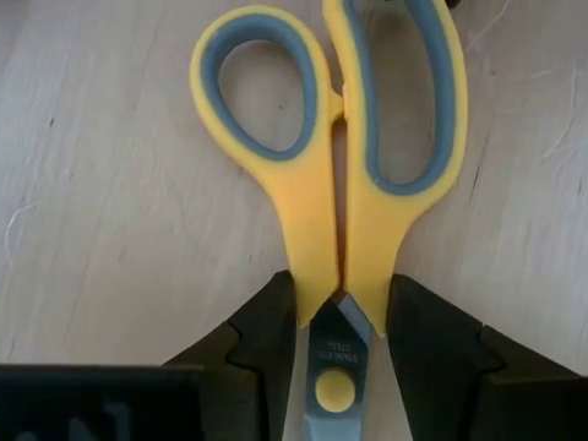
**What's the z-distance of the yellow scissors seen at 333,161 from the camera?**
10.5 cm

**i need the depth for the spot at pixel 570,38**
11.1 cm

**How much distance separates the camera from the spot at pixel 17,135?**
12.1 cm

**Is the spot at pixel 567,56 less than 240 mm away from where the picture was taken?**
yes

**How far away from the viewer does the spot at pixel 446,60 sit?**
10.0 cm

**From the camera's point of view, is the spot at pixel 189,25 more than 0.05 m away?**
yes

